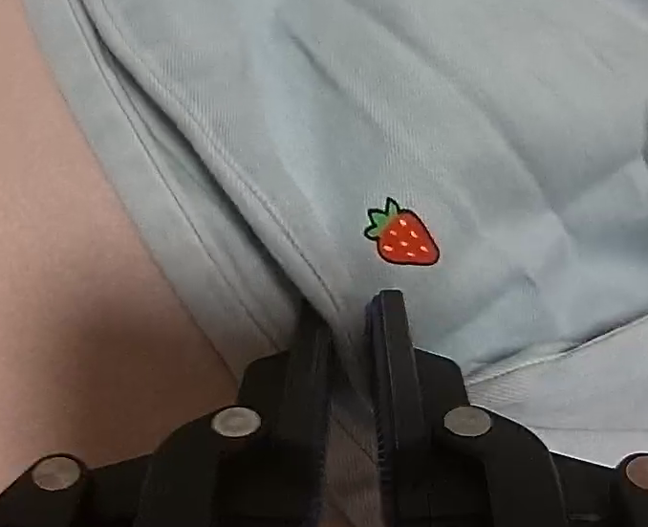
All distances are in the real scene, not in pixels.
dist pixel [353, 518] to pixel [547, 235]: 3 inches.
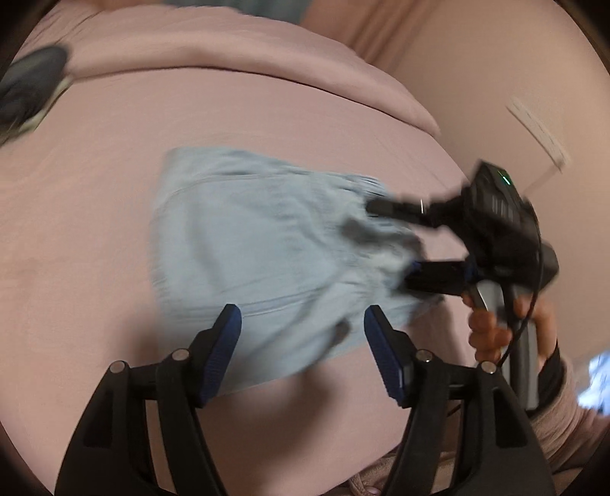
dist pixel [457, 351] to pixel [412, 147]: 20 inches.
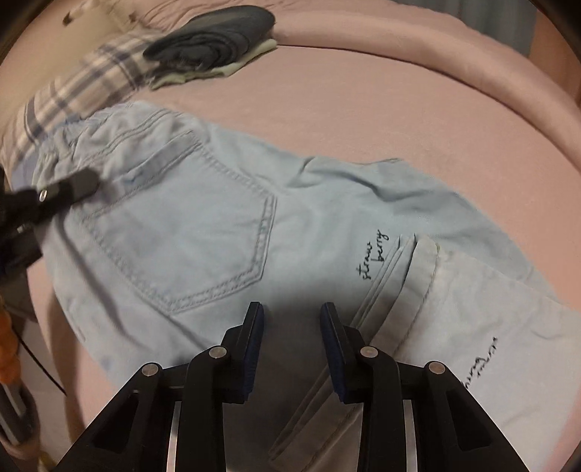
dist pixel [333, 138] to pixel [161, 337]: 8 inches.
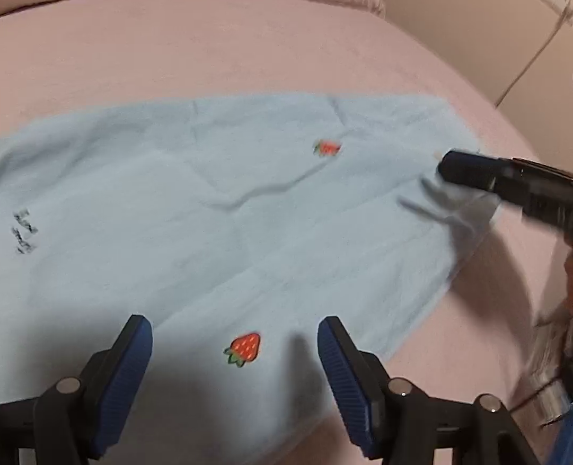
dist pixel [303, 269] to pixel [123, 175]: 4 inches.
